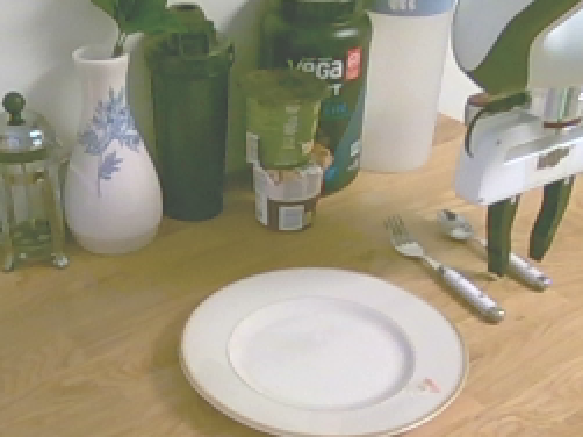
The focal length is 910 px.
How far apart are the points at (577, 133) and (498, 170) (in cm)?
10.4
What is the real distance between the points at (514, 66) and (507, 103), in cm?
13.7
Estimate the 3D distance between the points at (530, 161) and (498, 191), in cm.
4.3
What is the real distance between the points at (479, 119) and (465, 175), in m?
0.05
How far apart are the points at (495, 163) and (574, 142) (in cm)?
10.5
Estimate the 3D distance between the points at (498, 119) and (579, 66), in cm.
12.9
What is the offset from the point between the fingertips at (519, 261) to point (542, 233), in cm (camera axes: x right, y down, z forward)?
2.3, -2.9, -0.2
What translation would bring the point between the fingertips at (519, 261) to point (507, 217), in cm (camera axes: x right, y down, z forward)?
-3.4, -3.7, -6.4
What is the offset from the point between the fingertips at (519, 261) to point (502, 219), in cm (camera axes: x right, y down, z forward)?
-4.0, -3.5, -6.6
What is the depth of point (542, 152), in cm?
86.3
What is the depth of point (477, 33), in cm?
70.1
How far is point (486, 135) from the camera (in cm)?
82.1
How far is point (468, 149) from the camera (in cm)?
83.2
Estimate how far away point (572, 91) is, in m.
0.81
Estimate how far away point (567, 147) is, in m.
0.88
